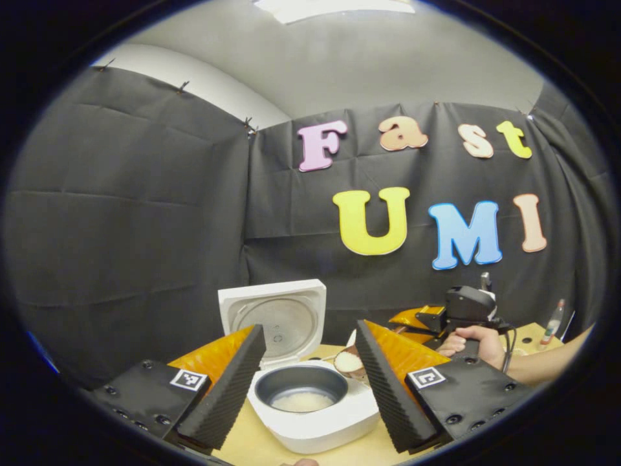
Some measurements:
(1) Which has the larger distance to the camera, the spot at x=162, y=217 or the spot at x=326, y=243?
Solution: spot at x=326, y=243
(2) Which has the larger distance to the camera, the spot at x=145, y=279 or the spot at x=336, y=115?
Solution: spot at x=336, y=115
(3) Which has the larger distance to the camera, the spot at x=391, y=345 or the spot at x=419, y=277?
Solution: spot at x=419, y=277
(4) Find the depth of the spot at x=297, y=227. Give it in centimeters.
Solution: 105.5
(5) I need the actual distance from the spot at x=419, y=277 to the spot at x=391, y=345, not the on-screen one. Give it in centimeters.
Solution: 83.8
(6) how far is the spot at x=297, y=227 from the spot at x=326, y=243 in real life
Give it in centimeters.
Solution: 18.4
(7) Please determine how far apart the spot at x=336, y=115 and the spot at x=145, y=279 are. Give it in centimeters.
Solution: 140.8
